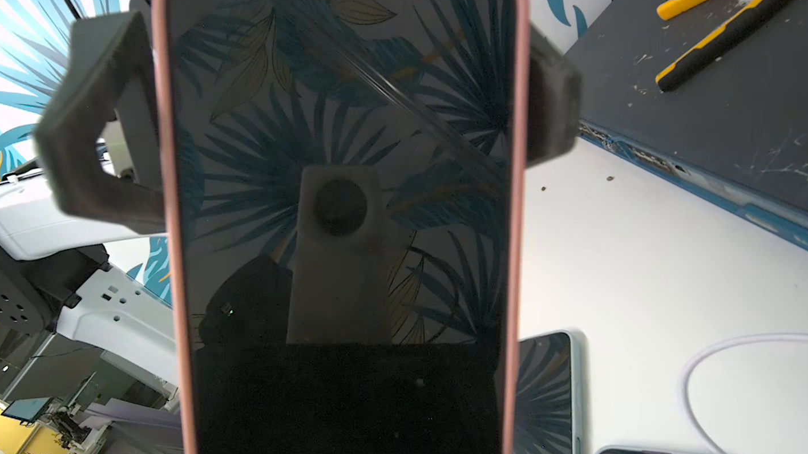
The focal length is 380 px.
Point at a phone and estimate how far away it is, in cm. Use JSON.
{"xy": [342, 47], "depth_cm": 7.3}
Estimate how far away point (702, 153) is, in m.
0.286
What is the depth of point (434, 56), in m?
0.074
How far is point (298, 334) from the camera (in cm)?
8.2
